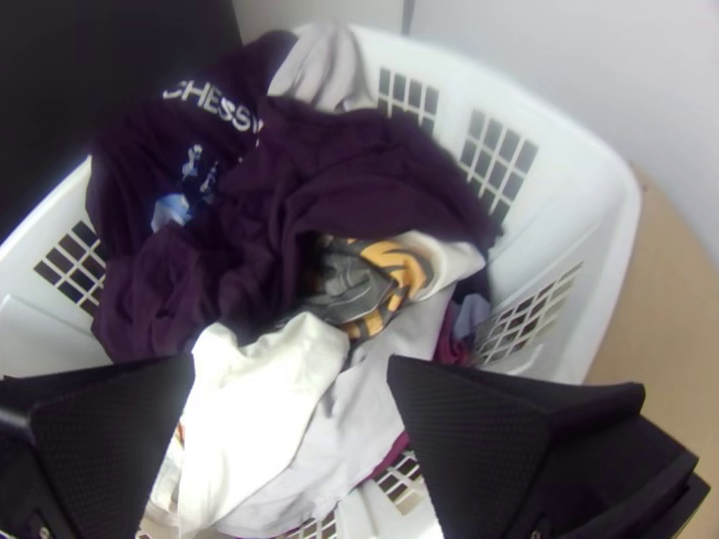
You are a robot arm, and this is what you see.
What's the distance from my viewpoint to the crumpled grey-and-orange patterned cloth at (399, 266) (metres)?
That's 0.306m.
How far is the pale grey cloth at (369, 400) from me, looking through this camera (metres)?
It's about 0.255m away.
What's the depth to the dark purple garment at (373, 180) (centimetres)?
Close to 32.2cm.
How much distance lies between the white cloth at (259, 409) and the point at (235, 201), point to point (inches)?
It's about 9.3in.
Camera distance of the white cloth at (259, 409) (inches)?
Estimated at 8.8in.
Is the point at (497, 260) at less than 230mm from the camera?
no
